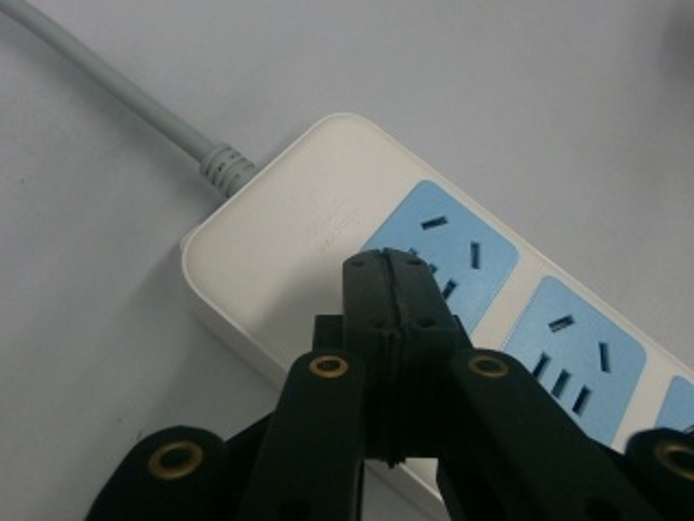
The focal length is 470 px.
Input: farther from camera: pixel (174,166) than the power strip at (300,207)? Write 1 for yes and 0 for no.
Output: 1
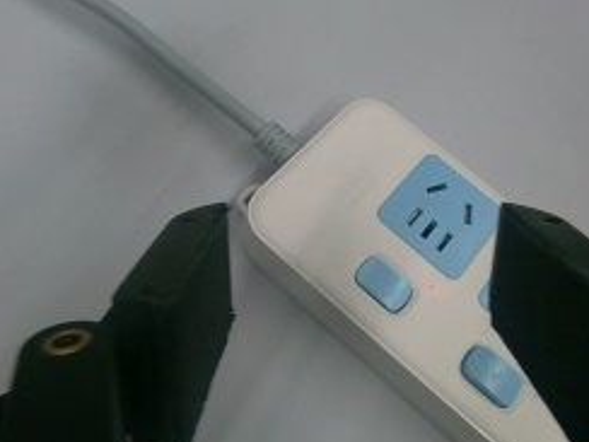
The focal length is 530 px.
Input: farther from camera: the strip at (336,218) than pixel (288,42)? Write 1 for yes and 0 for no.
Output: 0
